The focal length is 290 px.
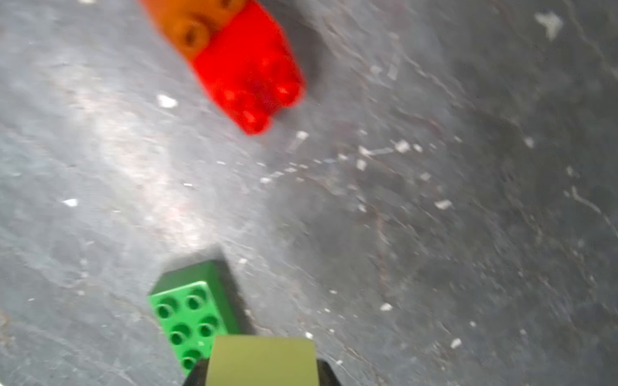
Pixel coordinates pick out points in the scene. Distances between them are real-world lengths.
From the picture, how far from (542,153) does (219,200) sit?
0.158 m

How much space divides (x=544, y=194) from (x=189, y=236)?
0.181 metres

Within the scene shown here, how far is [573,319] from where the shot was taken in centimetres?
18.7

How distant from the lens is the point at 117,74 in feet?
0.397

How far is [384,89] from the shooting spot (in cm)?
13.9

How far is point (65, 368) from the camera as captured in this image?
157 millimetres

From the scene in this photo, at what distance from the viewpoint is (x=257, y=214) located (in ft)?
0.481

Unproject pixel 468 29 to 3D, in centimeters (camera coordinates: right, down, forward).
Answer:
(6.6, -6.4, 13.7)

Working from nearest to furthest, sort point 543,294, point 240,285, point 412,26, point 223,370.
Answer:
point 223,370 → point 412,26 → point 240,285 → point 543,294

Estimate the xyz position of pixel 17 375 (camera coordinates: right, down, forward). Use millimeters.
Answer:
(-188, 110, 154)

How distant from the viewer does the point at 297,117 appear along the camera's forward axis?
5.38 inches

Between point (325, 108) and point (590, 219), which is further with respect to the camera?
point (590, 219)

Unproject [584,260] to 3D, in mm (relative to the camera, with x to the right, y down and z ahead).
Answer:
(145, 35, 177)

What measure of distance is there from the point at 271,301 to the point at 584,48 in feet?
0.593

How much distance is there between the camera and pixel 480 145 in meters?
0.152

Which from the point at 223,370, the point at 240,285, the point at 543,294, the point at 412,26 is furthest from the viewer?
the point at 543,294

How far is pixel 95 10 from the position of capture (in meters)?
0.114

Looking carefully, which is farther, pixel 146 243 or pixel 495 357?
pixel 495 357

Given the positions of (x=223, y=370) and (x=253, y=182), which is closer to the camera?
(x=223, y=370)

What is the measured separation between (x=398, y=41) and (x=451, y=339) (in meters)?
0.157

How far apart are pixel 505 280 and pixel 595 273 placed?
47 mm

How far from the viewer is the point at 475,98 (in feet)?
0.476

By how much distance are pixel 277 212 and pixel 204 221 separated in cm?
3.9
